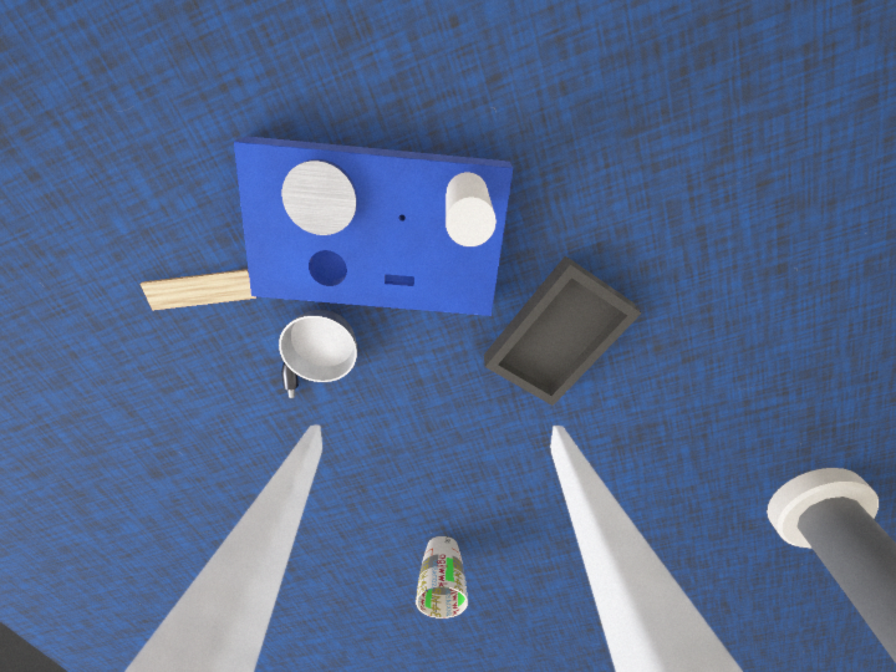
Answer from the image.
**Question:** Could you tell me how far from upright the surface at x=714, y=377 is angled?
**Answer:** Approx. 90 deg.

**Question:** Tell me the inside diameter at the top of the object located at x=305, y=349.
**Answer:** Approx. 56 millimeters.

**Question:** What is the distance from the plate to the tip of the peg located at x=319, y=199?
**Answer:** Approx. 7 millimeters.

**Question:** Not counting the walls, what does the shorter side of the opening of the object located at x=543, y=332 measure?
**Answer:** Approx. 54 millimeters.

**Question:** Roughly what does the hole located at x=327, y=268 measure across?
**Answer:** Approx. 26 millimeters.

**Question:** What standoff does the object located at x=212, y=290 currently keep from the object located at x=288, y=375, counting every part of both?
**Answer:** Approx. 57 millimeters.

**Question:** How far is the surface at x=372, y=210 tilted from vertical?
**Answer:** Approx. 90 deg.

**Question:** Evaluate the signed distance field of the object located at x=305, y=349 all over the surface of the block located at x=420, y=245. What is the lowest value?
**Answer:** Approx. 13 millimeters.

